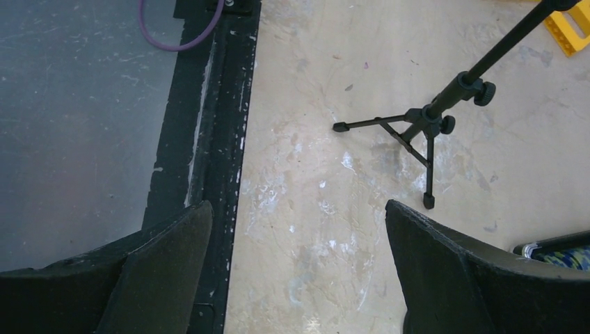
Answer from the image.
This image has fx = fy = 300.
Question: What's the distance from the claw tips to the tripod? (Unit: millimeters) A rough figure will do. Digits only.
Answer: 211

